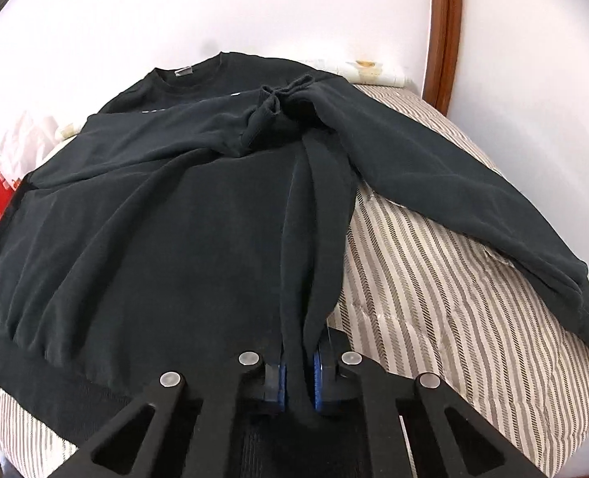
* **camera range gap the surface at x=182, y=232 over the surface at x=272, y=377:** 3 in.
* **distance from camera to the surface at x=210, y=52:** 17 in.
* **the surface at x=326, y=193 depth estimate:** 7 in.
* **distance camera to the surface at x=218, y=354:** 5 in.
